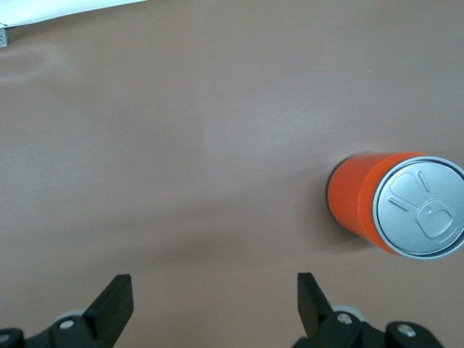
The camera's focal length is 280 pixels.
what depth is the orange can at pixel x=395, y=204 at
I need it in mm. Digits only. Answer: 439
Side offset from my fingertips to the orange can at pixel x=395, y=204 (mm)? Answer: right: 268
